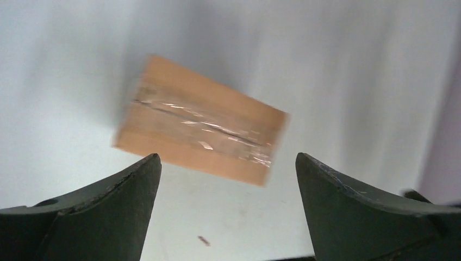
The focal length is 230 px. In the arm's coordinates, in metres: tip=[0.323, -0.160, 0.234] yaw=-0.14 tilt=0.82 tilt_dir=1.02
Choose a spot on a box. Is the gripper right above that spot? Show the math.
Box: at (210, 130)
Spot straight below the gripper: (189, 134)
Gap right in the image ≈ 0.024 m
Gap up in the image ≈ 0.002 m
Image right, in the arm's axes = (cos(yaw), sin(yaw)) = (cos(-0.14), sin(-0.14)) = (0.990, -0.140)
Image up, in the arm's axes = (-sin(yaw), cos(yaw)) = (0.140, 0.990)
Move = gap right × image right + gap up × image up = 0.024 × (0.990, -0.140) + 0.002 × (0.140, 0.990) = (0.024, -0.001) m
Goal = tip + move = (0.323, -0.160) + (0.024, -0.001) = (0.347, -0.161) m
Distance to move = √(0.024² + (-0.001)²) = 0.024 m
Lined up (within 0.02 m)? 0.024 ≥ 0.02, so no
